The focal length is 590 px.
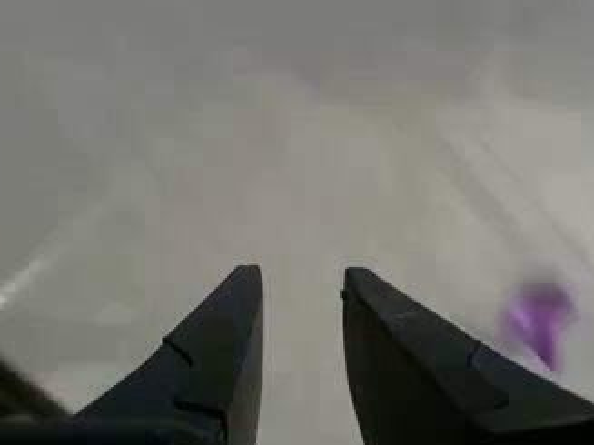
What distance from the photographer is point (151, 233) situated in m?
0.185

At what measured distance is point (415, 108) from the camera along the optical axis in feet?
0.502

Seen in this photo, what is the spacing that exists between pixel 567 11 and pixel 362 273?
0.268 feet

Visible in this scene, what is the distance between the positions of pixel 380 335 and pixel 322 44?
0.286 feet

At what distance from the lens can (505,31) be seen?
0.461 feet

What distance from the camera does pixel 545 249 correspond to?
168mm

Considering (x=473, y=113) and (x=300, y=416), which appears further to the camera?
(x=300, y=416)

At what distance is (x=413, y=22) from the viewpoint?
142 mm

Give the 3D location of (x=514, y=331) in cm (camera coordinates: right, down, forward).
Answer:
(6.5, 3.3, 18.3)

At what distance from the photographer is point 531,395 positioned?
65mm

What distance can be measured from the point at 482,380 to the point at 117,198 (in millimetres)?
138

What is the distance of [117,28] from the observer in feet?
0.501

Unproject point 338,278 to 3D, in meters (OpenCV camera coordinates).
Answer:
(0.012, 0.017, 0.184)

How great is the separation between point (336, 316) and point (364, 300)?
100 mm

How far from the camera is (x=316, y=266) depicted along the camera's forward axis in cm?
18.2

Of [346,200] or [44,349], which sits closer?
[346,200]

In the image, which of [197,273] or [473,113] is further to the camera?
[197,273]
